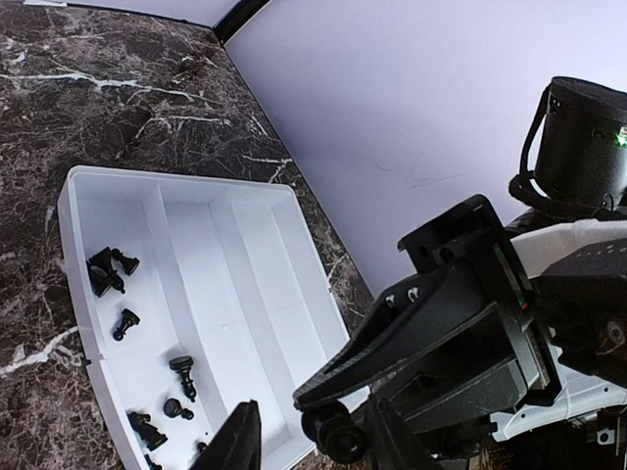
Camera-to-surface at x=51, y=30 range? Reply in plain English. From the viewpoint of this photo, the surface at x=51, y=30 is 25.2 cm away.
Who is nearer to the camera, the surface at x=372, y=68 or the surface at x=512, y=283? Reply in plain English. Between the surface at x=372, y=68 and the surface at x=512, y=283, the one more in the foreground is the surface at x=512, y=283.
Which is further into the scene, the surface at x=583, y=236 or the surface at x=29, y=130? Reply in plain English. Comparing the surface at x=583, y=236 with the surface at x=29, y=130, the object at greater depth is the surface at x=29, y=130.
Tell me the distance from the camera to the surface at x=480, y=329. Reply in plain English. Seen from the camera, the surface at x=480, y=329 lies at a depth of 11.9 cm.
What's the distance from my viewpoint to the surface at x=375, y=331? Reply in plain English. Measured from the camera, the surface at x=375, y=331 is 14.1 cm away.
Straight-line distance, the surface at x=29, y=130 to the surface at x=375, y=331? Reply in plain English. Measured point to point, the surface at x=29, y=130 and the surface at x=375, y=331 are 30.8 cm apart.
